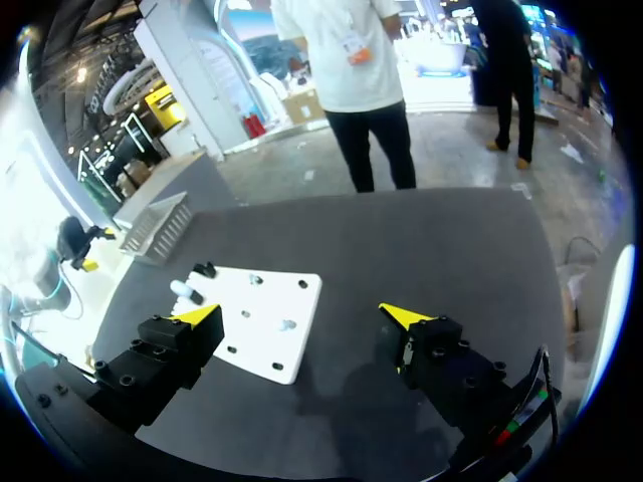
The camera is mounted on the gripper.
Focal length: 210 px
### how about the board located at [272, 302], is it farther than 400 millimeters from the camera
No

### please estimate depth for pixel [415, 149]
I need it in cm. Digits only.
169.0

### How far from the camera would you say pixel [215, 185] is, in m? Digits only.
1.329

